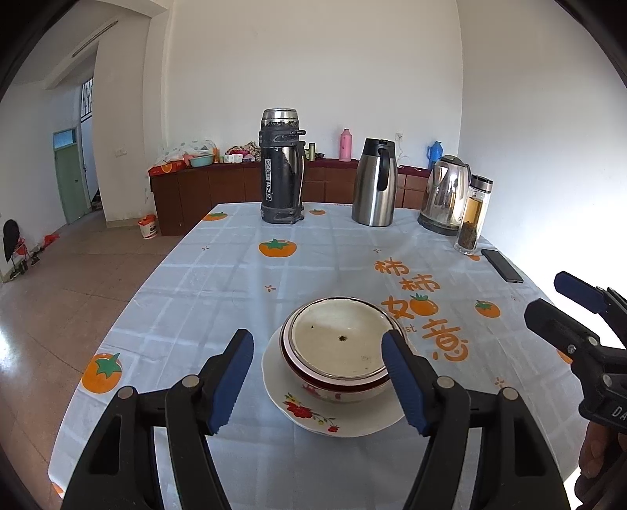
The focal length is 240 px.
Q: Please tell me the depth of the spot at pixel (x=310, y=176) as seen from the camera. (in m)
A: 2.193 meters.
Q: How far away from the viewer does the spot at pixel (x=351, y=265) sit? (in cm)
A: About 49.8 centimeters.
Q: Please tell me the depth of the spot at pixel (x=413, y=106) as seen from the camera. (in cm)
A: It's 207.5 centimeters away.
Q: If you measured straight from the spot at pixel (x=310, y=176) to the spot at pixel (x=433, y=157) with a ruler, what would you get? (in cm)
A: It comes to 143.3 centimeters.
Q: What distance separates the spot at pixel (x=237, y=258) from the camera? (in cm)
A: Somewhere near 50.7 centimeters.
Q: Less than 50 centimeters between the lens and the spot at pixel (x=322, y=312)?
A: Yes
